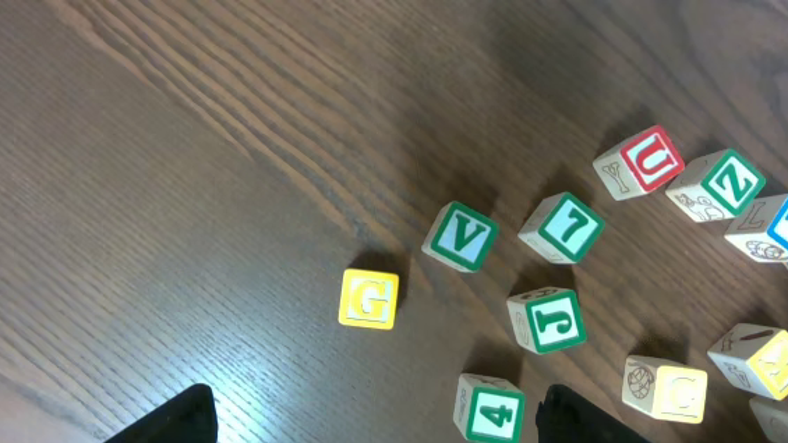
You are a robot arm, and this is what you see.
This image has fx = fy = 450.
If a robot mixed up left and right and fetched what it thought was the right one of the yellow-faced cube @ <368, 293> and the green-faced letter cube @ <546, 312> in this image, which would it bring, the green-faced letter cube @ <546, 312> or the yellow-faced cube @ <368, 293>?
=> the yellow-faced cube
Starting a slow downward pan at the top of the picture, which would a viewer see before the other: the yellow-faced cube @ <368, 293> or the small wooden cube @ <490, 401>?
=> the yellow-faced cube
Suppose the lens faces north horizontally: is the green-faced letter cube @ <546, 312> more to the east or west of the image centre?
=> east
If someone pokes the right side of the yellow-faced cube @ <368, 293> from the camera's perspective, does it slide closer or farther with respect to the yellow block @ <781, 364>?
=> farther
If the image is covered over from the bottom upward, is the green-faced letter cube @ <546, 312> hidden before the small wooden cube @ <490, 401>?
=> no
